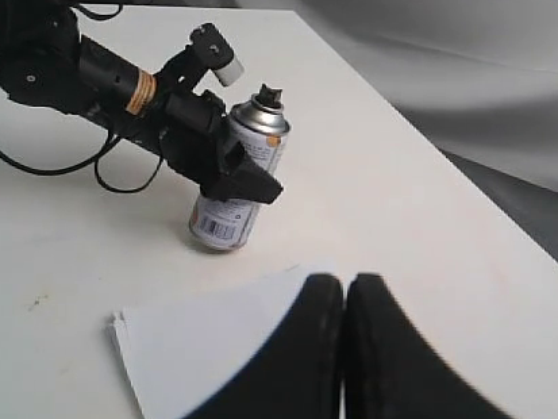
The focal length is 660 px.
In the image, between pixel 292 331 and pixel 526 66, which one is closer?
pixel 292 331

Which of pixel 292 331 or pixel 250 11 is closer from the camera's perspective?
pixel 292 331

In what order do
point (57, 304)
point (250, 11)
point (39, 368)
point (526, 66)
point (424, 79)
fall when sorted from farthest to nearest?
1. point (424, 79)
2. point (250, 11)
3. point (526, 66)
4. point (57, 304)
5. point (39, 368)

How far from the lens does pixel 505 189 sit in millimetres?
1142

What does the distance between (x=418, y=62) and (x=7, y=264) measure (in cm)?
88.4

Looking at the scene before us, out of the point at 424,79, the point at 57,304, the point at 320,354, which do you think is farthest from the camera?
the point at 424,79

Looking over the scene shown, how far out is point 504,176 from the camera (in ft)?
3.747

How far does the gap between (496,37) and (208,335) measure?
762 millimetres

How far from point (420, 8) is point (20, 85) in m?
0.858

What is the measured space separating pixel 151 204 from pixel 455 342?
13.00 inches

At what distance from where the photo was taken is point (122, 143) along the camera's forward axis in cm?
75.6

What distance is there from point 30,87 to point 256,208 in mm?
219

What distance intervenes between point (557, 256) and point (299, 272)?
23.94 inches

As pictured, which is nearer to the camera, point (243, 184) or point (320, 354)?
point (320, 354)

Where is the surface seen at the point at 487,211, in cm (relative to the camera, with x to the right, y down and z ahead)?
(26.0, 0.3, 81.6)

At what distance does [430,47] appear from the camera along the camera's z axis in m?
1.221

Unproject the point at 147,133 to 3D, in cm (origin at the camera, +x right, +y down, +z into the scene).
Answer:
(-10.9, -6.4, 56.8)

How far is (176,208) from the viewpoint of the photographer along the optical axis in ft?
2.275

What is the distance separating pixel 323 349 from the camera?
0.089 metres

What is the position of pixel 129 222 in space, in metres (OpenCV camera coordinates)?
(-0.144, 0.012, 0.663)

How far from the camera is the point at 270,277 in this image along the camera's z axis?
642mm

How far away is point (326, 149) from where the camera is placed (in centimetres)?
84.3

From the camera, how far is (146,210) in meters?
0.682
